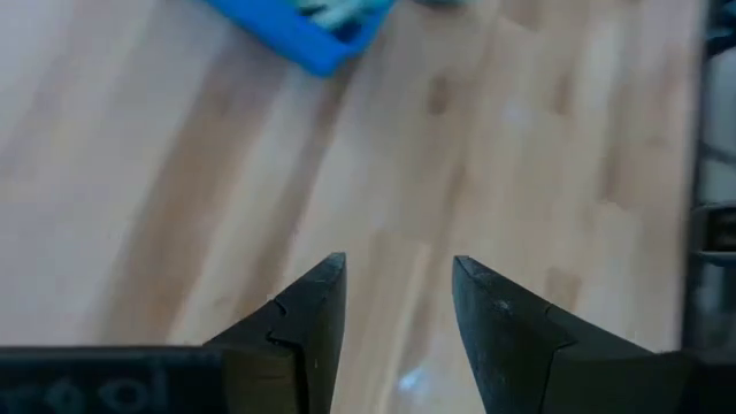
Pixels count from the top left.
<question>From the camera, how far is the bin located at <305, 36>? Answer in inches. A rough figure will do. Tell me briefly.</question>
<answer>That's 8 in.</answer>
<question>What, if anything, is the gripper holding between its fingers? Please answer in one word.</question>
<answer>Nothing</answer>
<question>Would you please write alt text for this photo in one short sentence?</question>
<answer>A blurry wrist-camera view of dark gripper fingers over a wooden surface, with part of a blue container at the top.</answer>
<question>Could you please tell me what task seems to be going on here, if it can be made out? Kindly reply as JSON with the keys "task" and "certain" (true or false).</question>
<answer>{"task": "unclear; the open gripper is over a wooden surface", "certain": false}</answer>
